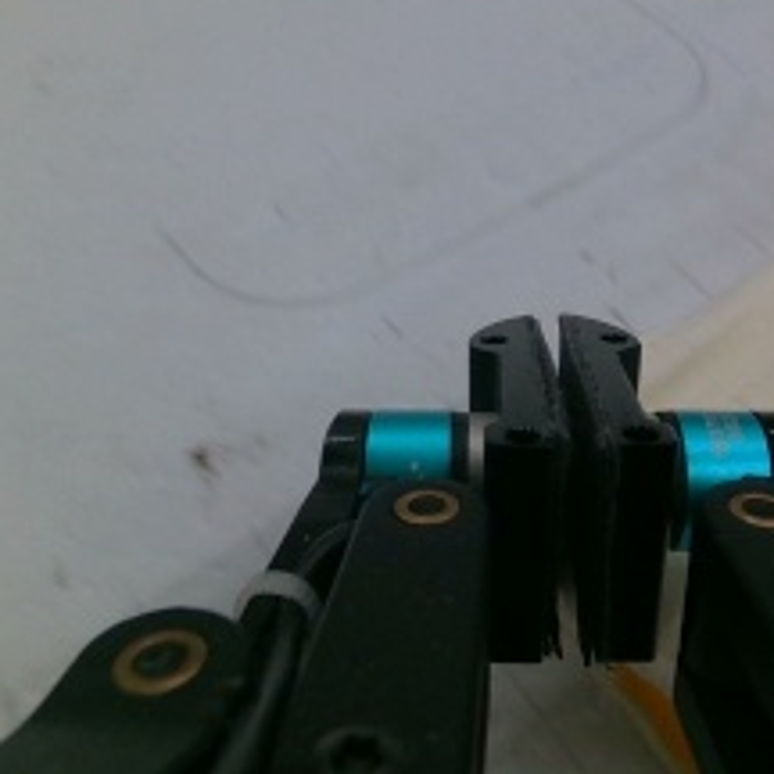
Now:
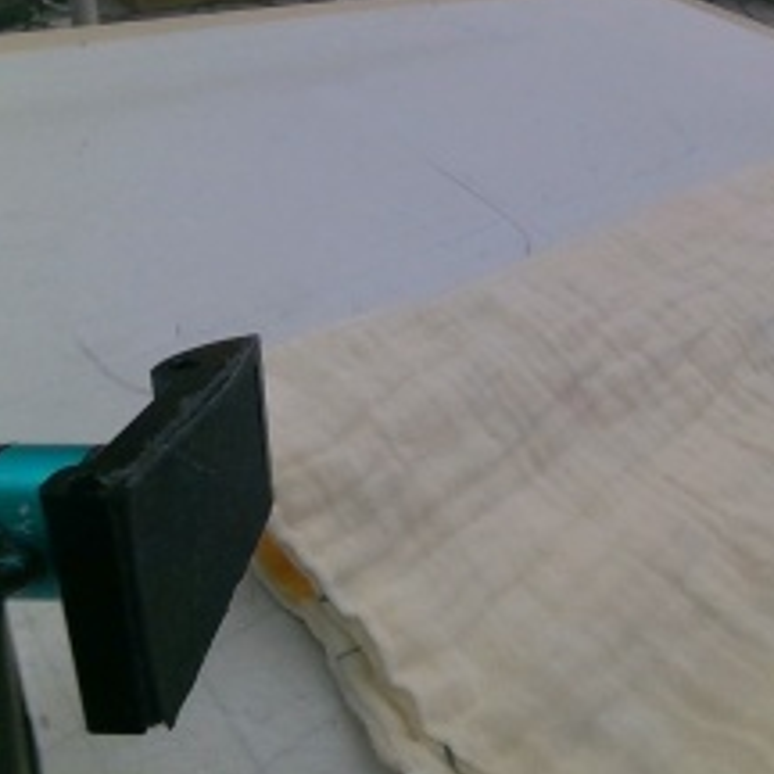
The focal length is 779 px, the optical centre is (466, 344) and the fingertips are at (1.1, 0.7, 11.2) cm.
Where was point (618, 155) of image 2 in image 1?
out of view
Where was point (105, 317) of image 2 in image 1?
[190, 197]
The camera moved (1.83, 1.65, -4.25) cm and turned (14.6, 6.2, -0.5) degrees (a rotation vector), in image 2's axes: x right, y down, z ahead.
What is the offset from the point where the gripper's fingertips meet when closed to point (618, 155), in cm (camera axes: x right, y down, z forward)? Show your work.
Match in image 1: out of view, so can't triangulate
Estimated depth ~ 32.9 cm
Right of the camera = (x - centre x) * depth / focal length = (618 - 466) * 32.9 / 779 = 6.4 cm
Down from the camera = (y - centre y) * depth / focal length = (155 - 344) * 32.9 / 779 = -8.0 cm
Offset = (right, down, depth) - fingertips = (6.4, -8.0, 32.9) - (1.1, 0.7, 11.2) = (5.3, -8.7, 21.7) cm
Would the fingertips close on that exact spot? no
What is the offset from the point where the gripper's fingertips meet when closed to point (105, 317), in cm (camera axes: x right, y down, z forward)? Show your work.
Match in image 1: (190, 197)
Lens distortion: small
With the camera's turn undone = (190, 197) rotated by (-14.6, -6.2, 0.5) degrees = (96, 393)
Parallax in y = 393 - 317 = 76 px
Pixels from centre = 393 - 344 = 49 px
Depth = (focal length * move down - pixels from centre * move ahead) / parallax = (779 * 1.65 - 49 * (-4.25)) / 76 = (1285.35 - (-208.25)) / 76 = 1493.6 / 76 = 19.7 cm
Right of the camera = (x - centre x) * depth / focal length = (105 - 466) * 19.7 / 779 = -9.1 cm
Down from the camera = (y - centre y) * depth / focal length = (317 - 344) * 19.7 / 779 = -0.7 cm
Offset = (right, down, depth) - fingertips = (-9.1, -0.7, 19.7) - (1.1, 0.7, 11.2) = (-10.2, -1.4, 8.5) cm
Would the fingertips close on that exact spot? no
